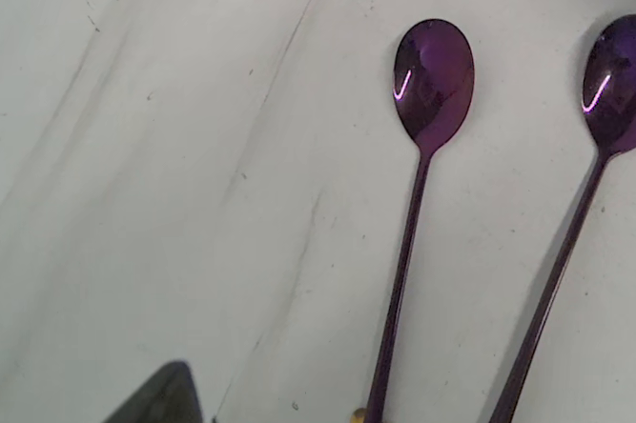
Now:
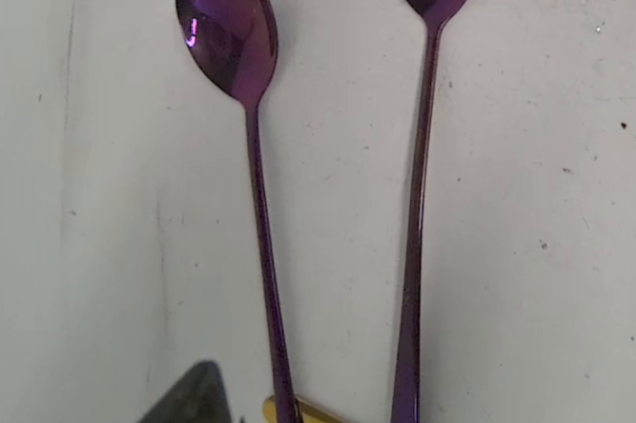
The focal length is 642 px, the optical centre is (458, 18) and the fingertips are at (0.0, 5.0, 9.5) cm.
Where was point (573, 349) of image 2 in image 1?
out of view
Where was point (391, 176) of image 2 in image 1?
[527, 264]
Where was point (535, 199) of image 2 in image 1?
out of view
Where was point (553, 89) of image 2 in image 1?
out of view
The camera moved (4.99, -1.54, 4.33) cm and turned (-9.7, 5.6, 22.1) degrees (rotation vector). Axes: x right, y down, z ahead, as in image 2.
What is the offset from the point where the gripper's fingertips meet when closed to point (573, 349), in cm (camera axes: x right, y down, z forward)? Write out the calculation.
In image 1: out of view, so can't triangulate
Depth by eye ≈ 20.0 cm
Right of the camera ≈ 3.6 cm
Down from the camera ≈ 9.7 cm
From the fingertips = (right, down, depth) - fingertips = (3.6, 9.7, 20.0) - (0.0, 5.0, 9.5) = (3.6, 4.7, 10.5) cm
Would closing now pinch that exact spot? no
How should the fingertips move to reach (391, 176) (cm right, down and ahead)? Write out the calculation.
In image 1: (527, 264)
Lens distortion: small
Corrected for the turn = (527, 264) rotated by (9.7, -5.6, -22.1) degrees = (526, 117)
Disparity in x = 526 - 391 = 135 px
Pixels from centre = 526 - 458 = 68 px
Depth = (focal length * move right - pixels from centre * move ahead) / disparity = (642 * 4.99 - 68 * 4.33) / 135 = (3203.58 - 294.44) / 135 = 2909.14 / 135 = 21.5 cm
Right of the camera ≈ -2.3 cm
Down from the camera ≈ 5.0 cm
From the fingertips = (right, down, depth) - fingertips = (-2.3, 5.0, 21.5) - (0.0, 5.0, 9.5) = (-2.3, 0.0, 12.0) cm
Would closing now pinch that exact spot? no
